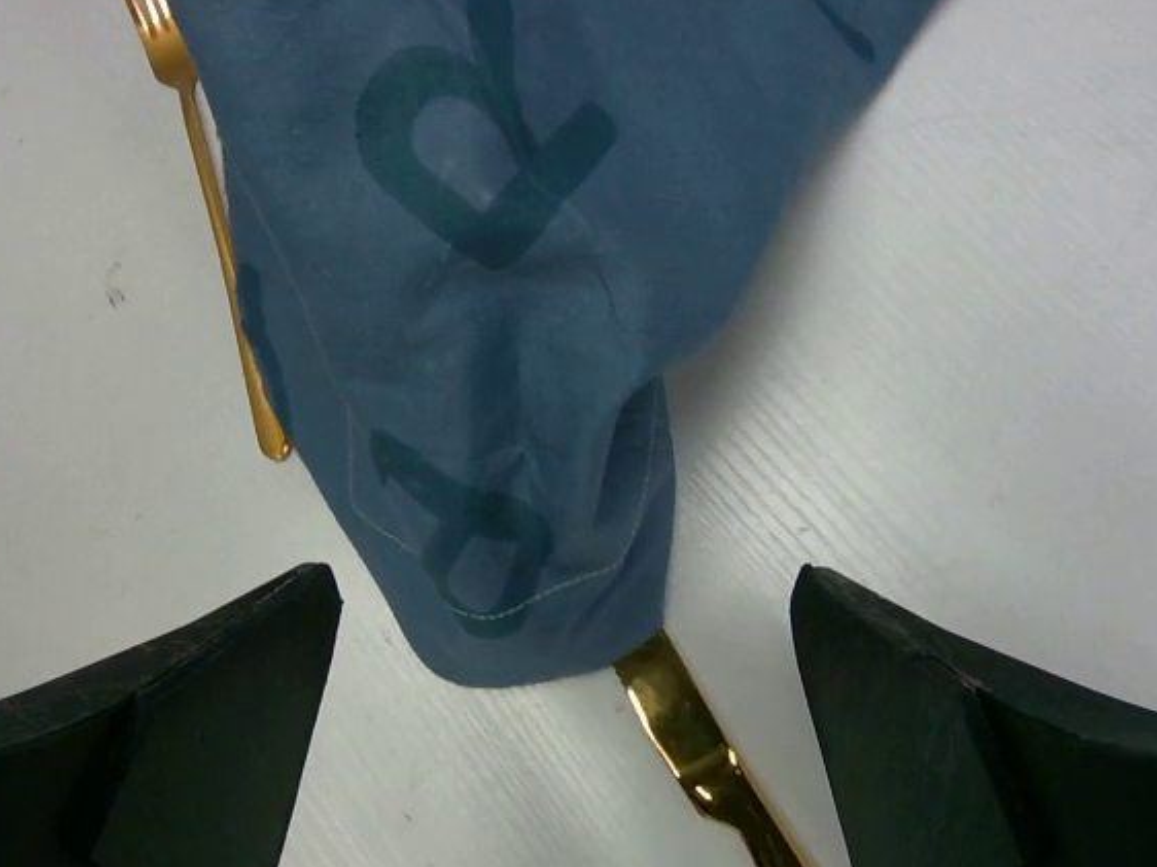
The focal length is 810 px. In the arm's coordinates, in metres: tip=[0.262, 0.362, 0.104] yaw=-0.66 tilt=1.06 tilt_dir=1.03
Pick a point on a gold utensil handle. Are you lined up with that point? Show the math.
Gold utensil handle: pixel (721, 783)
Going straight down, the gripper lands at: (620, 595)
Gap right in the picture ≈ 0.024 m
Gap up in the picture ≈ -0.052 m
Picture right, in the arm's axes = (cos(yaw), sin(yaw)) = (cos(-0.66), sin(-0.66)) = (0.790, -0.613)
Picture up, in the arm's axes = (-sin(yaw), cos(yaw)) = (0.613, 0.790)
Move = gap right · picture right + gap up · picture up = 0.024 · (0.790, -0.613) + (-0.052) · (0.613, 0.790) = (-0.013, -0.056) m
Goal = tip + move = (0.262, 0.362) + (-0.013, -0.056) = (0.249, 0.306) m
Distance to move = √((-0.013)² + (-0.056)²) = 0.057 m
Lined up (within 0.02 m)? 0.057 ≥ 0.02, so no
